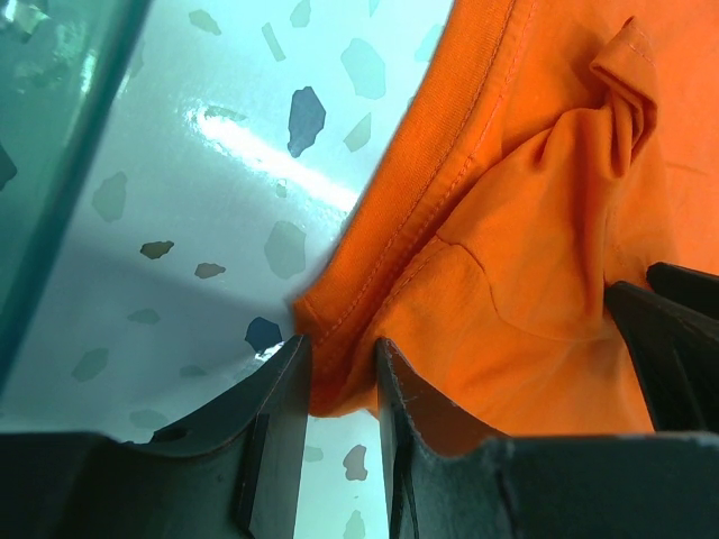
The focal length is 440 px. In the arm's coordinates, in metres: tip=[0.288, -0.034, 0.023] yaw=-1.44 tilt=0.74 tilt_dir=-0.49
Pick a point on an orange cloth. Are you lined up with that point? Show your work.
Orange cloth: pixel (525, 191)
Going straight down, the gripper lands at: (330, 335)
Offset right in the picture ≈ 0.072 m
Offset up in the picture ≈ 0.050 m
Picture right, in the arm's axes = (cos(yaw), sin(yaw)) = (cos(-1.44), sin(-1.44)) = (0.130, -0.991)
Picture up, in the arm's axes = (-sin(yaw), cos(yaw)) = (0.991, 0.130)
Move = offset right · picture right + offset up · picture up = 0.072 · (0.130, -0.991) + 0.050 · (0.991, 0.130) = (0.059, -0.065) m
New position = tip + move = (0.288, -0.034) + (0.059, -0.065) = (0.347, -0.099) m
Distance to move = √(0.059² + (-0.065)²) = 0.088 m
Lined up (within 0.02 m)? 0.088 ≥ 0.02, so no
